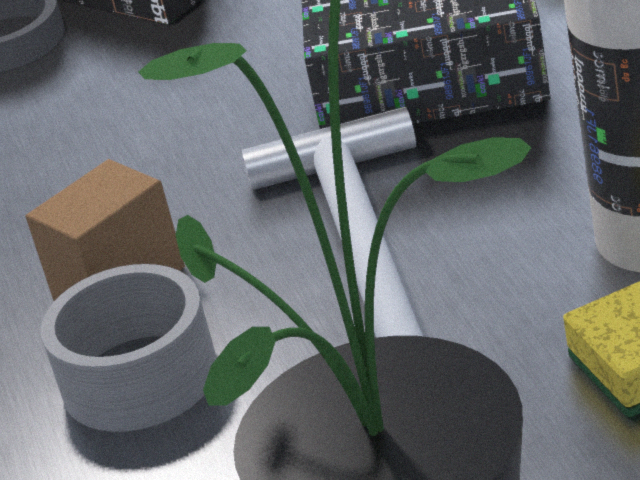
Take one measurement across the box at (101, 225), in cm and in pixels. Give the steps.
True span ≈ 8.3 cm
Edges: (35, 245), (168, 207)
Span in the image = √((168 - 35)² + (245 - 207)²) = 138 px
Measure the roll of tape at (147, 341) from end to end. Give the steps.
True span ≈ 8.9 cm
Edges: (54, 373), (206, 322)
Span in the image = √((206 - 54)² + (373 - 322)²) = 160 px
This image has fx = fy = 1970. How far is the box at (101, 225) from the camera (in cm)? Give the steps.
Depth = focal length × true span / span in the image = 1970 × 8.3 / 138 = 118.5 cm
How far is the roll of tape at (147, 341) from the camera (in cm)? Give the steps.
Depth = focal length × true span / span in the image = 1970 × 8.9 / 160 = 109.6 cm
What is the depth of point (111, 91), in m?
1.415
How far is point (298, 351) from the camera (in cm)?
113.1
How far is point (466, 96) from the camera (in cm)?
129.3
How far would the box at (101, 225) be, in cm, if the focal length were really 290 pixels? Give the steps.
Depth = focal length × true span / span in the image = 290 × 8.3 / 138 = 17.4 cm
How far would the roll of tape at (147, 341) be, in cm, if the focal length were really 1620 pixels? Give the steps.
Depth = focal length × true span / span in the image = 1620 × 8.9 / 160 = 90.1 cm
